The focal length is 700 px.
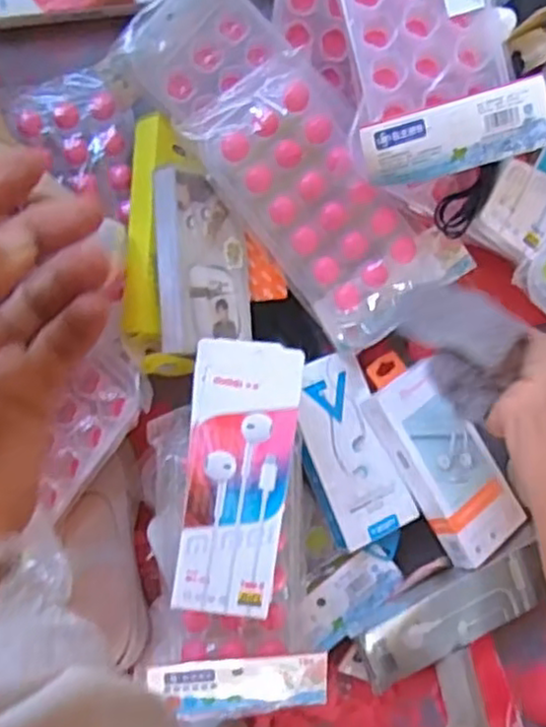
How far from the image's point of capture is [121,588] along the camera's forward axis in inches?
23.72

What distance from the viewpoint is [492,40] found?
0.562m

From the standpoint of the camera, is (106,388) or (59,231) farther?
(106,388)

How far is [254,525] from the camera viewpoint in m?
0.549

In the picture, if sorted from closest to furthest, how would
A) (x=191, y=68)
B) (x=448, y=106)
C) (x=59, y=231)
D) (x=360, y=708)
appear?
1. (x=59, y=231)
2. (x=448, y=106)
3. (x=191, y=68)
4. (x=360, y=708)

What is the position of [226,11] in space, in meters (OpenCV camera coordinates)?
(-0.041, -0.305, 0.612)

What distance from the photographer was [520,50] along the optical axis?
1.971ft

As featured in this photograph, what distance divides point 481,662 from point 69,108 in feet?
2.163

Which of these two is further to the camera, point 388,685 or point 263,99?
point 388,685

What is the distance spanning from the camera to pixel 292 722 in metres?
0.686

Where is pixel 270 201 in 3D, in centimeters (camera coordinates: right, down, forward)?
(-0.2, -13.9, 60.4)

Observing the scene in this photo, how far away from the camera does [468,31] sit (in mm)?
569

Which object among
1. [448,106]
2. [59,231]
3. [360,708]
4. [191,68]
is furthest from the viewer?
[360,708]

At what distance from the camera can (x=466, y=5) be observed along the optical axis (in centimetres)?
55.6

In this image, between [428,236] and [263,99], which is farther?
[428,236]

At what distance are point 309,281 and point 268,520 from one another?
21.5cm

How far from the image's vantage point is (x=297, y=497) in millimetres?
624

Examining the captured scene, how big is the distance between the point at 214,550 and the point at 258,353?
0.158 m

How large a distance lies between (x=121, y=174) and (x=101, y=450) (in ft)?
0.820

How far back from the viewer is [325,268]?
2.023ft

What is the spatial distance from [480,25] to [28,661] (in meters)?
0.556

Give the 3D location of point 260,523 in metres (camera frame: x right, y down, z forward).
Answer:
(-0.010, 0.126, 0.548)

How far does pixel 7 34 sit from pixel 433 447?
0.548 metres
